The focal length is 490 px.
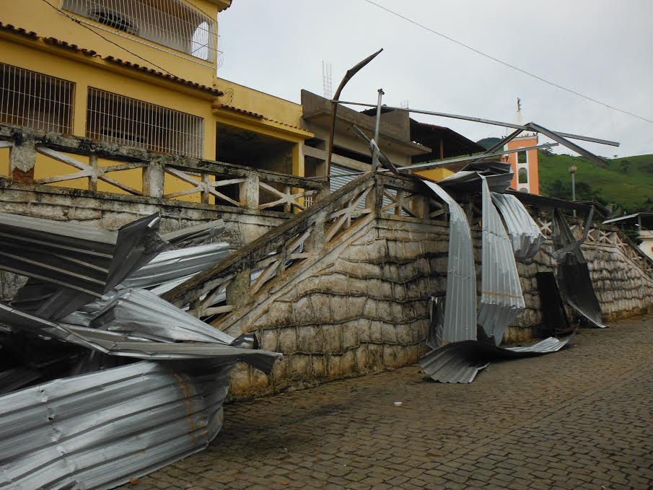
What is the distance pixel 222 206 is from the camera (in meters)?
7.61

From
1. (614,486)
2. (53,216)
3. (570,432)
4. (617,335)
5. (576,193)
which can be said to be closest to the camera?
(614,486)

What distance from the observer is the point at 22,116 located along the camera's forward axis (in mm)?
9562

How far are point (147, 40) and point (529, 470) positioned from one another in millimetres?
12050

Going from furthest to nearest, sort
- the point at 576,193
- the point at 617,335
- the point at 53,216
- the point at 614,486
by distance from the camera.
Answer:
the point at 576,193 > the point at 617,335 > the point at 53,216 > the point at 614,486

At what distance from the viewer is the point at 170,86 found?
38.7 ft

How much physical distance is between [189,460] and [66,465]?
1011 millimetres

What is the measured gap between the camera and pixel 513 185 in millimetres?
41031

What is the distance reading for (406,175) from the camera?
28.2ft

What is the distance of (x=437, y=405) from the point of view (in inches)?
221

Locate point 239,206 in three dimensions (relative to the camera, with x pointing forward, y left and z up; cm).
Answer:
(809, 142, 64)

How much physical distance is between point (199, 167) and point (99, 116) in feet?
16.2

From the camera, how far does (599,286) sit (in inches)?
562

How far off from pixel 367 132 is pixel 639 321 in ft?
34.9

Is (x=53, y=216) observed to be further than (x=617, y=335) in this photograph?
No

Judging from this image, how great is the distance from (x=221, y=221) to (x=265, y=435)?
3.14 m

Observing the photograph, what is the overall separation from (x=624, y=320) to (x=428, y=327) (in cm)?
924

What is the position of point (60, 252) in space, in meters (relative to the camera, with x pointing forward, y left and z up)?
(3.36, 1.81, -0.05)

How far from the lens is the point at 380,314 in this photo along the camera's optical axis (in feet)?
25.4

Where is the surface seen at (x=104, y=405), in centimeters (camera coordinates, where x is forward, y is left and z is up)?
(345, 155, -112)

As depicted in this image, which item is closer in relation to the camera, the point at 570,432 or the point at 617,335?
the point at 570,432

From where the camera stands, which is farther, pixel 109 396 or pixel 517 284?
pixel 517 284

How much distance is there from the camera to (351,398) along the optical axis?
19.7 ft
